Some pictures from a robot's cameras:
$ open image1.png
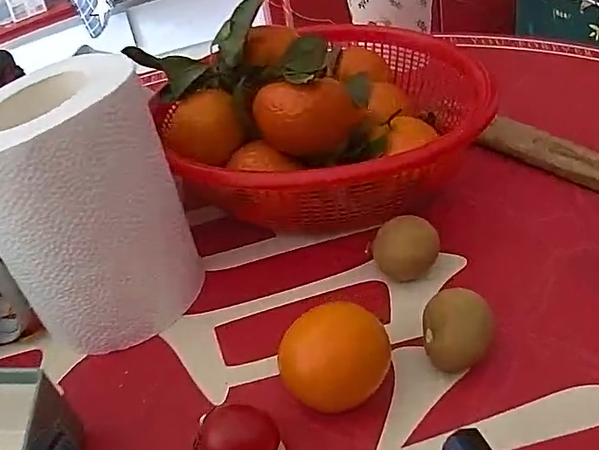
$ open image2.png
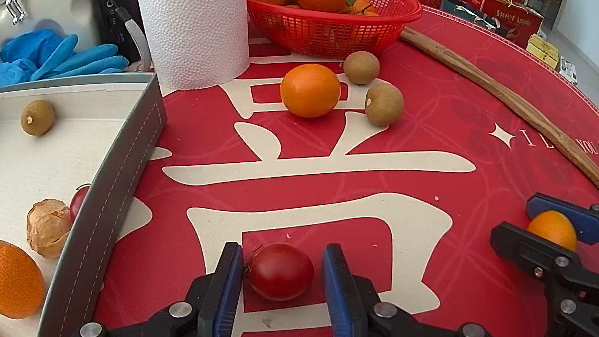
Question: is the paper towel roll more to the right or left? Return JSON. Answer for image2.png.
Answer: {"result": "left"}

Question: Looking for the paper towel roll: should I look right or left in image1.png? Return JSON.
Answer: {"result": "left"}

